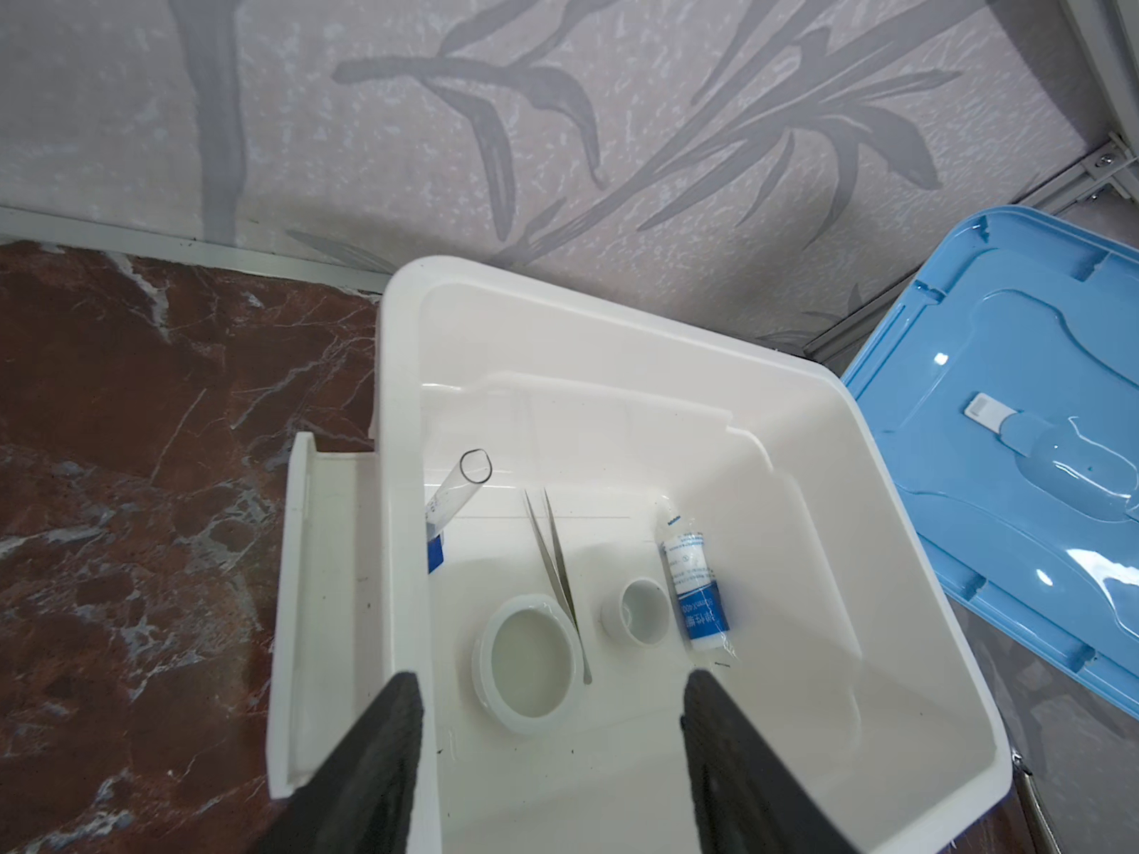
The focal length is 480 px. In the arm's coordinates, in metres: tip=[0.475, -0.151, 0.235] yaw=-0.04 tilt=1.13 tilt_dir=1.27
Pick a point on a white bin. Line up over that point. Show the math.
White bin: at (611, 413)
Where the gripper would land: (347, 749)
Gap right in the image ~ 0.112 m
Gap up in the image ~ 0.176 m
Image right, in the arm's axes = (cos(yaw), sin(yaw)) = (cos(-0.04), sin(-0.04)) = (0.999, -0.040)
Image up, in the arm's axes = (-sin(yaw), cos(yaw)) = (0.040, 0.999)
Move = gap right * image right + gap up * image up = 0.112 * (0.999, -0.040) + 0.176 * (0.040, 0.999) = (0.119, 0.171) m
Target = tip + move = (0.475, -0.151) + (0.119, 0.171) = (0.594, 0.020) m
Distance to move = sqrt(0.119**2 + 0.171**2) = 0.208 m
Already lined up (within 0.02 m)? 0.208 >= 0.02, so no
